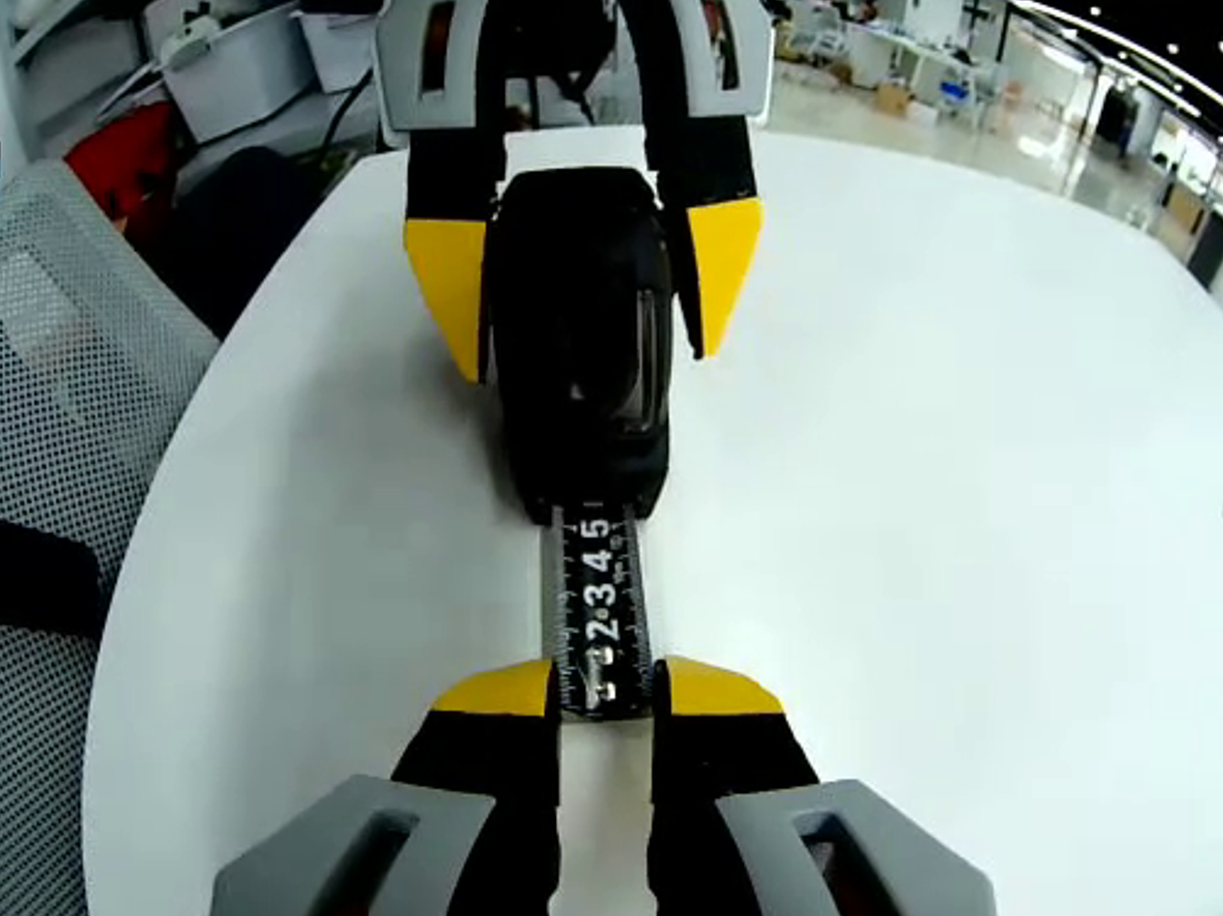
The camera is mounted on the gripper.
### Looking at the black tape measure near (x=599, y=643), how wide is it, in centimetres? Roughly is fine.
2cm.

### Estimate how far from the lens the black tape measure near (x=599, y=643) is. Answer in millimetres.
118mm.

